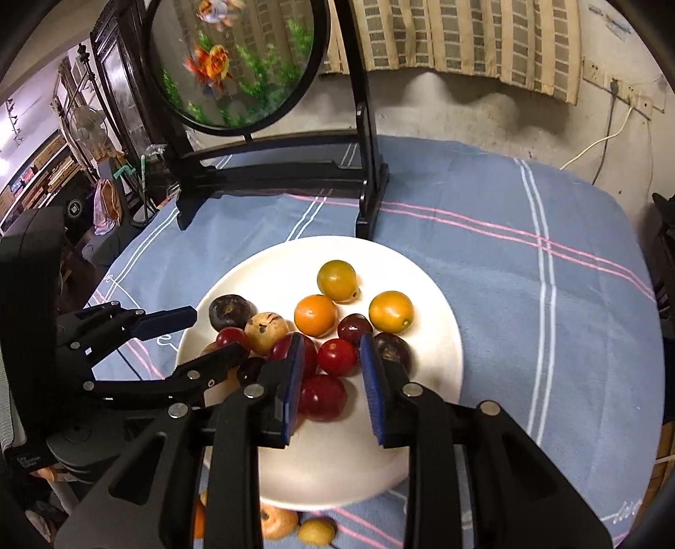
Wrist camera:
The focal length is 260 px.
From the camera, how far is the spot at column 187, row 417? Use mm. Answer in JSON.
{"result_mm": 60}

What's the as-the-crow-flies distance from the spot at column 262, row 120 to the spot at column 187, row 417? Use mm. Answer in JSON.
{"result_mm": 336}

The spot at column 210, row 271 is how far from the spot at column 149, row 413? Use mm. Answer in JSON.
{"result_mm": 262}

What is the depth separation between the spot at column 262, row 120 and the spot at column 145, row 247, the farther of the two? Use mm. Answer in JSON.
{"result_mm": 109}

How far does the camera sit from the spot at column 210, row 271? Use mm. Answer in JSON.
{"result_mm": 318}

